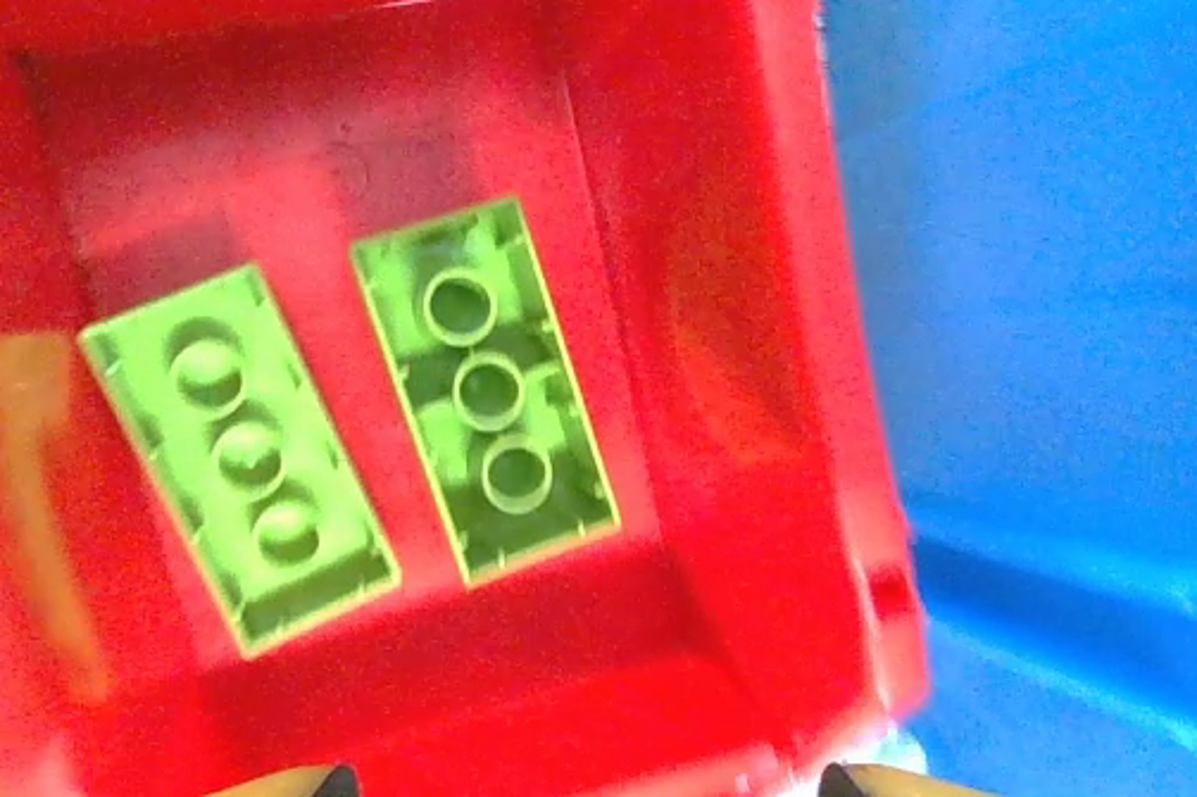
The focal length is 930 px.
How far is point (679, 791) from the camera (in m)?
0.165
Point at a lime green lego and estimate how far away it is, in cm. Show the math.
Pixel: (201, 372)
Edges: (166, 299), (318, 619)
Apparent size = sqrt((318 - 166)^2 + (619 - 299)^2) = 354 px
True size: about 6.3 cm
Distance from the camera = focal length * true size / apparent size = 930 * 6.3 / 354 = 16.6 cm
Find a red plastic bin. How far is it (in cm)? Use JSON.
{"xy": [79, 105], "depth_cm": 16.3}
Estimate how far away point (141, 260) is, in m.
0.169
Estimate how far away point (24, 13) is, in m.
0.141
